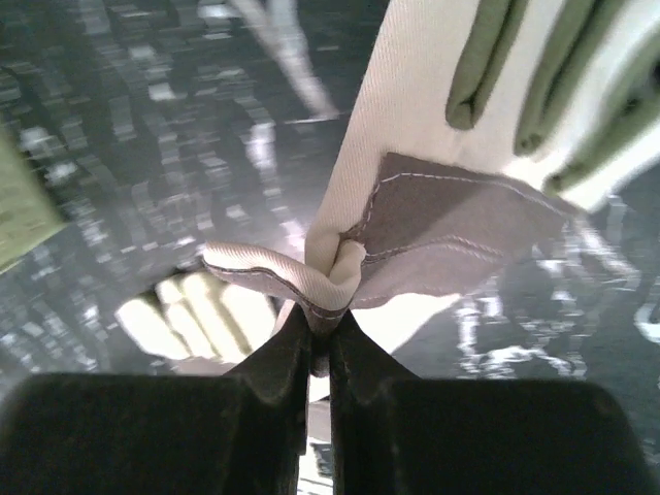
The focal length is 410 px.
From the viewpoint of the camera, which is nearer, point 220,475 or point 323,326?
point 220,475

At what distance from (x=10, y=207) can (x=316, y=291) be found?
0.305m

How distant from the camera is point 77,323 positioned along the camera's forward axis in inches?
17.67

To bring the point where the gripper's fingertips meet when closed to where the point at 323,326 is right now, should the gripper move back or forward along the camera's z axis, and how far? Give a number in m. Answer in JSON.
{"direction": "back", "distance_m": 0.039}

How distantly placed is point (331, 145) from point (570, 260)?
14.0 centimetres

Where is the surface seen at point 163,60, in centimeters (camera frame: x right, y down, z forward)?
(-9.6, -11.0, 23.0)

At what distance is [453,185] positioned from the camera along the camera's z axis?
0.185 meters

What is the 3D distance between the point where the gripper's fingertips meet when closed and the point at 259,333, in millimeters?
188

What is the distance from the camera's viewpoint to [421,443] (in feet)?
0.100

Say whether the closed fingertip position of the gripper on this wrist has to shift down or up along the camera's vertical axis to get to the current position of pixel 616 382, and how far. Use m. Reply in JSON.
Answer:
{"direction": "down", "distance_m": 0.058}

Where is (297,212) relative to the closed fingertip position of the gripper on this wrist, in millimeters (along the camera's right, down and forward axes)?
(-18, -44, 106)

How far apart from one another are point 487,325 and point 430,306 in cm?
3.6

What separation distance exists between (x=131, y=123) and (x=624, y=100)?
0.887 feet

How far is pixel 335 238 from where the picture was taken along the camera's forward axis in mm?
129

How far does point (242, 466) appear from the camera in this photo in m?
0.035

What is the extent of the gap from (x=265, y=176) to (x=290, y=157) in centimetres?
2.3

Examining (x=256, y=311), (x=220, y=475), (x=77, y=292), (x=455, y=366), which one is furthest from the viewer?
(x=77, y=292)

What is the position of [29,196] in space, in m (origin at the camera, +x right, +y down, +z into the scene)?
(-0.234, -0.043, 0.311)

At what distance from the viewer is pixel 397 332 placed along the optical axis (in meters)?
0.276

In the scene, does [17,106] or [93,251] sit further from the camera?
[93,251]

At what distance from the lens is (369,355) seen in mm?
89

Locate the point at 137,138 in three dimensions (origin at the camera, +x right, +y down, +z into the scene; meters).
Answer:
(-0.129, -0.076, 0.269)

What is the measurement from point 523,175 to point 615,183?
0.039 meters

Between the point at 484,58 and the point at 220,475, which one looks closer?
the point at 220,475

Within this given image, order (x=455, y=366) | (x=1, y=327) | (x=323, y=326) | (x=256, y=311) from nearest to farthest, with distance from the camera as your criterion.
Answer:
(x=323, y=326) → (x=455, y=366) → (x=256, y=311) → (x=1, y=327)

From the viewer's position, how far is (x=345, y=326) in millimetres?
109

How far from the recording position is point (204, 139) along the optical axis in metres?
0.250
